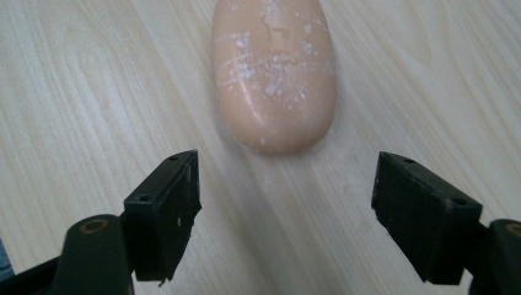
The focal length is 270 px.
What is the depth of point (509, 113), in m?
0.147
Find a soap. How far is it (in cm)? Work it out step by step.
Pixel: (274, 74)
Edge pixels: (214, 77), (337, 77)
Span in the image = 337 − 214 = 123 px
Actual span ≈ 5.8 cm
Distance from the camera = focal length × actual span / span in the image = 270 × 5.8 / 123 = 12.7 cm
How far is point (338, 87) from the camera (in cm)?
14.5
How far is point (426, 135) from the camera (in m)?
0.143
